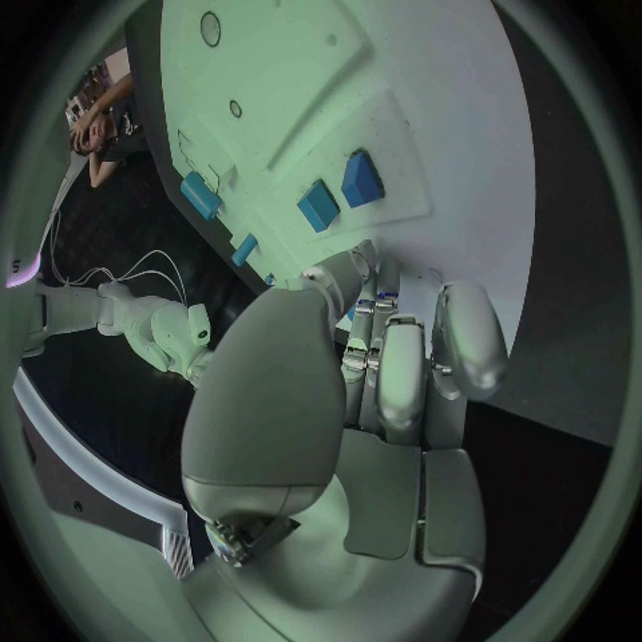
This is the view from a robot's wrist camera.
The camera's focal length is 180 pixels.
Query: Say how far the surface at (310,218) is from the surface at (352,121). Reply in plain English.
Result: Straight-line distance, the surface at (310,218) to the surface at (352,121): 55 millimeters.
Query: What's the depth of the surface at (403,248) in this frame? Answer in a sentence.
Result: The surface at (403,248) is at a depth of 112 millimeters.
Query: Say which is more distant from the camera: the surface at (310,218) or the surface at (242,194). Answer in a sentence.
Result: Between the surface at (310,218) and the surface at (242,194), the object deeper in the scene is the surface at (242,194).
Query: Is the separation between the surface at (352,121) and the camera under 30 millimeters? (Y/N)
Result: N.
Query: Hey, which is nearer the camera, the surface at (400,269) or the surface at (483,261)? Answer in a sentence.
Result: Comparing how far the surface at (400,269) and the surface at (483,261) are from the camera, the nearer is the surface at (483,261).
